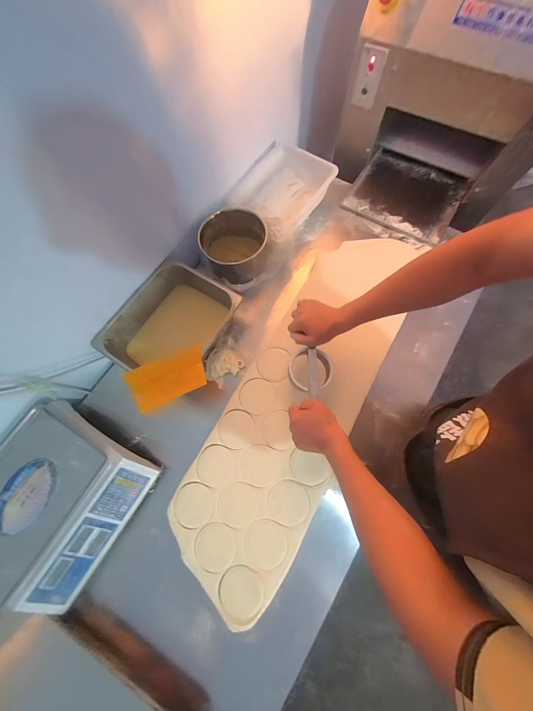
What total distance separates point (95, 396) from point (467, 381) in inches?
71.26

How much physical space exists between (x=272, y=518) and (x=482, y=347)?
5.430 ft

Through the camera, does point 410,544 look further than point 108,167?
No

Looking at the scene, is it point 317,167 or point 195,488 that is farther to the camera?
point 317,167

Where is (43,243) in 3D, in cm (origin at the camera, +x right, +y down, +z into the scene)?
(-50.9, -25.5, 55.6)

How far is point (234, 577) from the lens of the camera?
0.537 m

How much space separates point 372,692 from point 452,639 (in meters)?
1.932

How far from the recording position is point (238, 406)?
0.657m

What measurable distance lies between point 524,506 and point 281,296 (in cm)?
66.9

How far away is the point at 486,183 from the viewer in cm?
74.5

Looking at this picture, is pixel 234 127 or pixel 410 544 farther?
pixel 234 127

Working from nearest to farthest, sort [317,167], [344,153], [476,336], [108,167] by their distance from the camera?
[108,167] < [317,167] < [344,153] < [476,336]

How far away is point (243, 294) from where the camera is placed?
0.761 metres

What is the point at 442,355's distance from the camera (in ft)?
2.219

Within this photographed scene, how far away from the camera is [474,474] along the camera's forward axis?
0.252 metres

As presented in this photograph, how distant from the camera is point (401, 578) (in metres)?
0.275

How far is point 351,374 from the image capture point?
2.281ft

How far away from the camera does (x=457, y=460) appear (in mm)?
277

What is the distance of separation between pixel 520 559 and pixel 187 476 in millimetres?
607

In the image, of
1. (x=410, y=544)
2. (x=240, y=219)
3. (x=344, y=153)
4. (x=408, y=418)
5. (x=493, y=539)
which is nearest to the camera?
(x=493, y=539)

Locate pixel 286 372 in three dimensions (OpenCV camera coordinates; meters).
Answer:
(0.055, 0.048, 0.681)

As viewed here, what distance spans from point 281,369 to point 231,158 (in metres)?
0.980

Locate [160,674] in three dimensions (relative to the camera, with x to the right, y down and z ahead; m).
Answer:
(-0.239, 0.717, 0.546)
